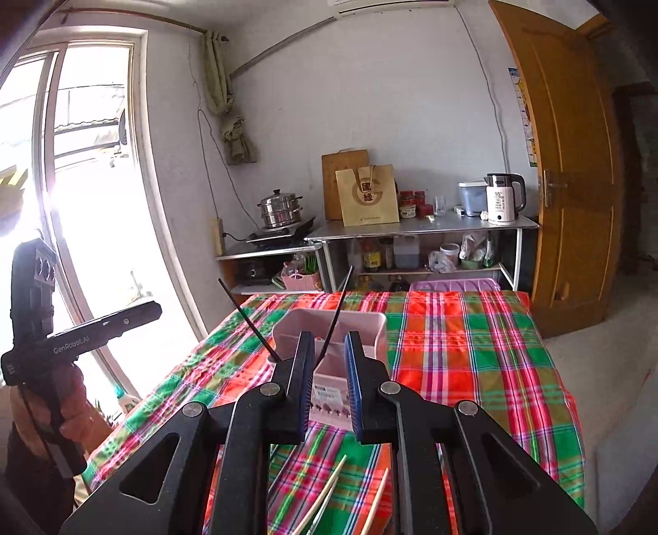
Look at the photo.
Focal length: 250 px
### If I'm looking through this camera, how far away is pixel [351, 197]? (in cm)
132.3 cm

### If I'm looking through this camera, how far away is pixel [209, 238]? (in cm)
146.0 cm

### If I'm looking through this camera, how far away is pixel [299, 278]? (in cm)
140.0 cm

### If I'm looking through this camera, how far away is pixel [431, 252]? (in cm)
145.1 cm

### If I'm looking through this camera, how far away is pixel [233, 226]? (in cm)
164.9 cm

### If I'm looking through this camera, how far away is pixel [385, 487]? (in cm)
21.2 cm

